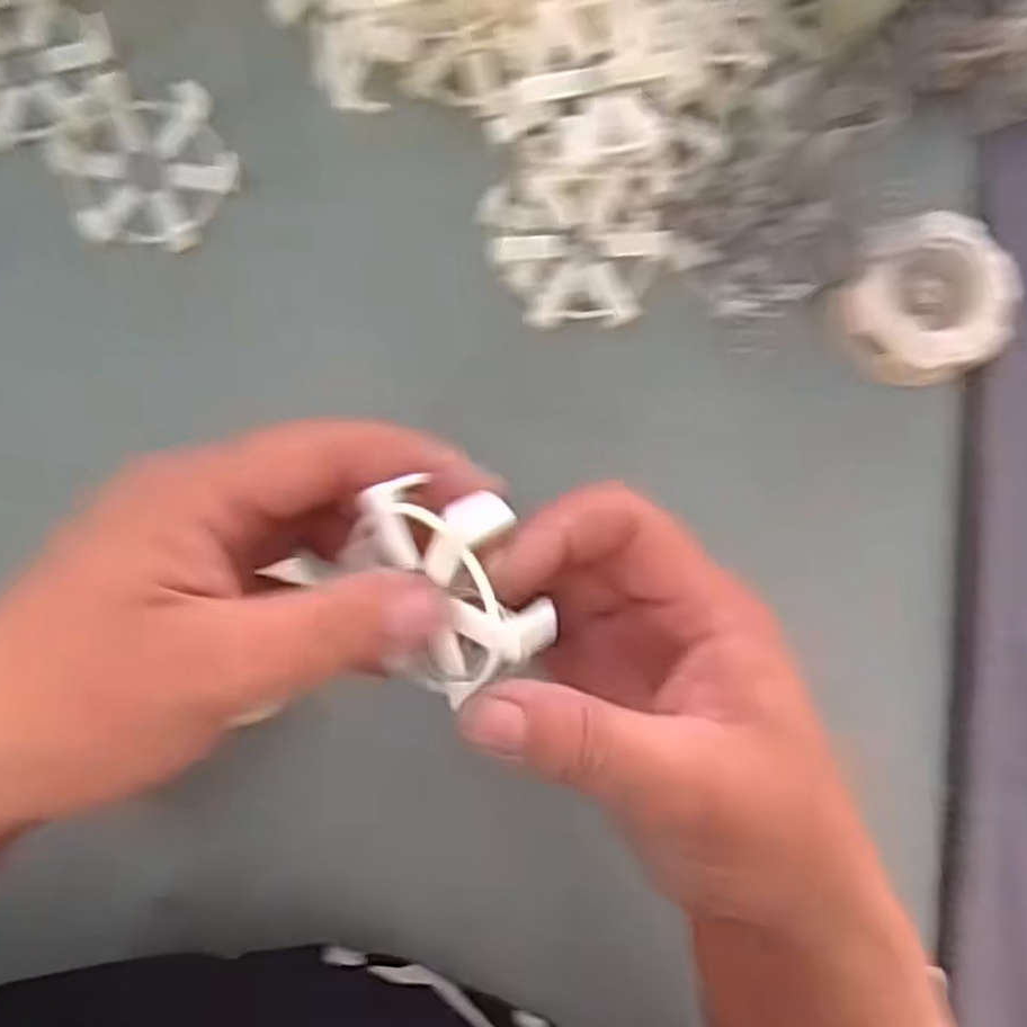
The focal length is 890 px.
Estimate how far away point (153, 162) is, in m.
0.30
